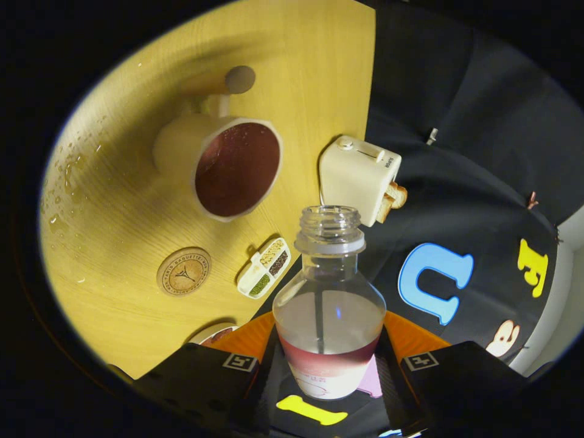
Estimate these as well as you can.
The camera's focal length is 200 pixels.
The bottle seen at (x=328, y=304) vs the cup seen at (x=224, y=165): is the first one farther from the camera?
no
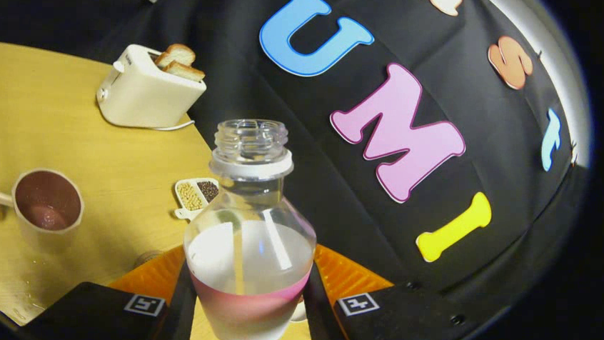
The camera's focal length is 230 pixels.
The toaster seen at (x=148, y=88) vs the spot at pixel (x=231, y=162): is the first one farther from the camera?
yes
